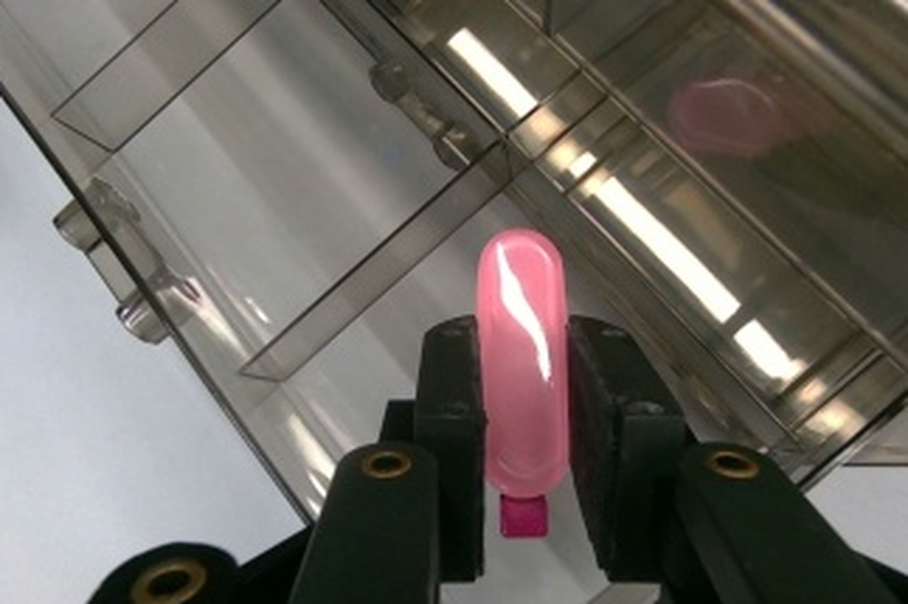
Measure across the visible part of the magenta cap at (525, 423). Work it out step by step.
Physical size: about 4.5 cm
Opposite edges: (517, 228), (531, 537)
Size in the image = sqrt((531 - 517)^2 + (537 - 228)^2) = 309 px
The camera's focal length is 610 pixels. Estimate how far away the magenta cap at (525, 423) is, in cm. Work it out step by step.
Depth = focal length * physical size / size in the image = 610 * 4.5 / 309 = 8.9 cm
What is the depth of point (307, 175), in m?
0.172
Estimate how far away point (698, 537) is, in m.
0.065
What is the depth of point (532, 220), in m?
0.160
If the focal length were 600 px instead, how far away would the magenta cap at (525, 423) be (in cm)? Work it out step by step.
Depth = focal length * physical size / size in the image = 600 * 4.5 / 309 = 8.7 cm
